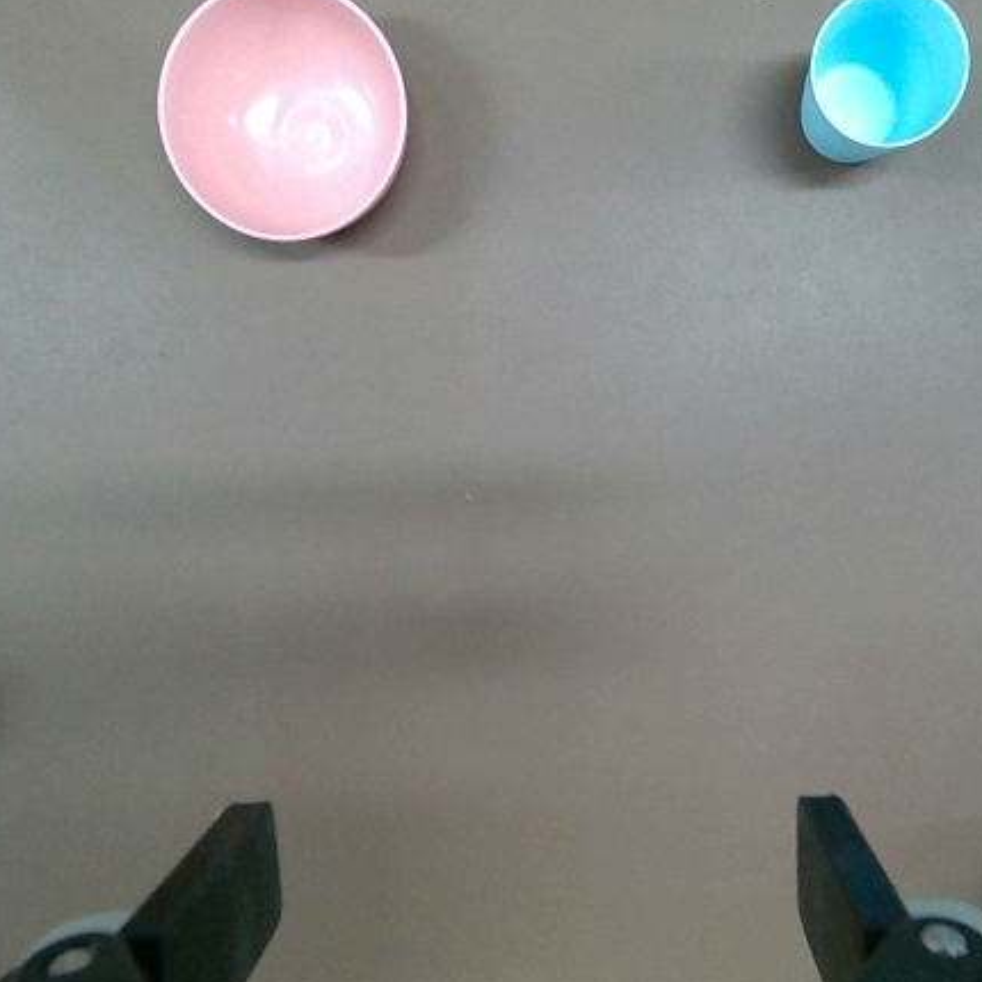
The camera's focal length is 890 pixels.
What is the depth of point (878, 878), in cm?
11.9
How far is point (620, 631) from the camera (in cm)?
55.3
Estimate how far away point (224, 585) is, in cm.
55.9
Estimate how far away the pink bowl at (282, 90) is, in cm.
47.2
